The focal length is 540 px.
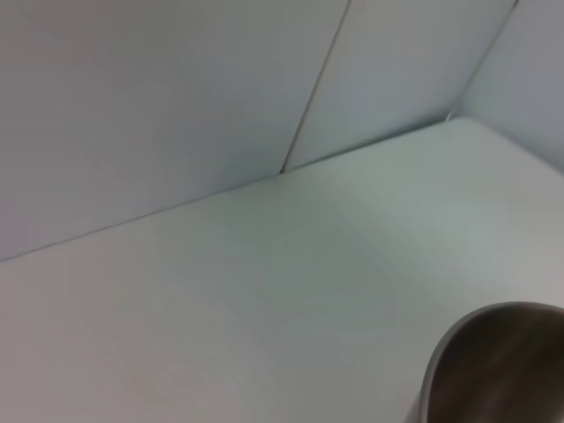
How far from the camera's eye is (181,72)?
33.5 centimetres

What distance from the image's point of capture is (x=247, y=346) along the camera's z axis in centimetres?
34.4

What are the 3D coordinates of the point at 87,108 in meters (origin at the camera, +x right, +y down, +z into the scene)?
(-0.106, -0.059, 0.303)

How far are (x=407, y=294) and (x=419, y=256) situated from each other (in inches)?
2.24

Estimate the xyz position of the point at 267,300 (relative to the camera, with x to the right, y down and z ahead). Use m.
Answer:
(-0.006, 0.062, 0.379)

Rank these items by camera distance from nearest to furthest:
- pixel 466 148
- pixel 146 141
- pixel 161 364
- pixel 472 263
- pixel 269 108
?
pixel 161 364 → pixel 146 141 → pixel 269 108 → pixel 472 263 → pixel 466 148

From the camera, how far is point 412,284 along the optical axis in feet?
1.453

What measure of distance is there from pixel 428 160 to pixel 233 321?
1.189 feet

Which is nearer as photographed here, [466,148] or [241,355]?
[241,355]

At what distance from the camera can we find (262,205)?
46.1 centimetres

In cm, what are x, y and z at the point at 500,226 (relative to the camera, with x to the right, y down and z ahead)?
(23.2, 1.4, 55.9)

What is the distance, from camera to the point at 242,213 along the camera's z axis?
0.446 meters

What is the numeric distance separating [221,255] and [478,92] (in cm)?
53.0

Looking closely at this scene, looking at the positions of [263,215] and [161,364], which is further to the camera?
[263,215]

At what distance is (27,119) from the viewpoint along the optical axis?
0.281 m

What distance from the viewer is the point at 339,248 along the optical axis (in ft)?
1.474

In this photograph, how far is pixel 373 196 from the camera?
0.529m

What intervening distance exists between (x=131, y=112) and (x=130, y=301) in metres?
0.119

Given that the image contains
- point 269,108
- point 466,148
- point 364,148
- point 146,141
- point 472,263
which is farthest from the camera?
point 466,148

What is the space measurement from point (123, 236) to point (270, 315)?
0.118 metres

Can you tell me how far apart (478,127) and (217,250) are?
499 mm

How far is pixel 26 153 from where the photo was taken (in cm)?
29.5
